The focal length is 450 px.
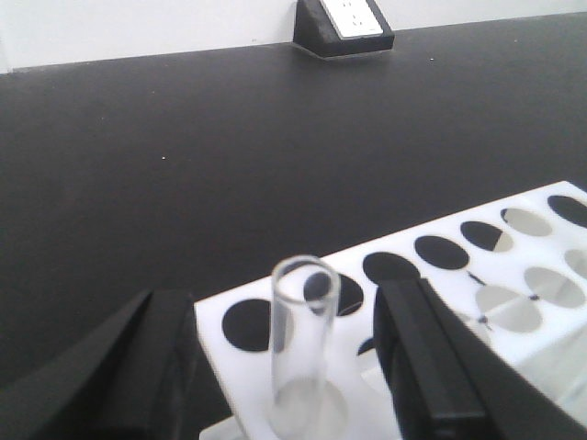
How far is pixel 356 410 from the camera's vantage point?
0.139m

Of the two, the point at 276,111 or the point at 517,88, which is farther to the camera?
the point at 517,88

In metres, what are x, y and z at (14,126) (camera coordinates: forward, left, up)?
(0.447, 0.278, 0.094)

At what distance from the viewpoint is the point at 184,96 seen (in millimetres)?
537

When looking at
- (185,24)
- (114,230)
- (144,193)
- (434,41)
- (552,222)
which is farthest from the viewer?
(434,41)

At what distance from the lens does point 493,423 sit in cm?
6.8

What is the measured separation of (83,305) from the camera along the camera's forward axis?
0.278m

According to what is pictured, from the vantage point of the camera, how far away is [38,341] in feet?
0.838

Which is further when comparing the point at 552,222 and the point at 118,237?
the point at 118,237

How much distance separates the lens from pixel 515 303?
0.180m

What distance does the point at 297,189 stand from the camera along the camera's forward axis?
0.399 m

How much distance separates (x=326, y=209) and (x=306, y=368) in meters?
0.267

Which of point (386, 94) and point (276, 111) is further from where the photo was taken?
point (386, 94)

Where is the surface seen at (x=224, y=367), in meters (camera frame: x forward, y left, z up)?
(0.147, 0.022, -0.047)

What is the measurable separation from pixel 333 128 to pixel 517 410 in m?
0.453

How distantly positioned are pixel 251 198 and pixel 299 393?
0.266 m

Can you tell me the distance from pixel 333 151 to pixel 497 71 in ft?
1.325

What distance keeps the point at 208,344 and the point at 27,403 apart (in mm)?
87

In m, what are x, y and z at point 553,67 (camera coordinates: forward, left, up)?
(0.749, -0.426, 0.251)

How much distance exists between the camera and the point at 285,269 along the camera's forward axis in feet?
0.351

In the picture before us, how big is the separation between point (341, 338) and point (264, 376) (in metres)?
0.030

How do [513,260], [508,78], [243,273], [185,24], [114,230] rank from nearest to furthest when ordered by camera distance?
[513,260] → [243,273] → [114,230] → [185,24] → [508,78]

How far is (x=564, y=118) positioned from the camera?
57.7 centimetres
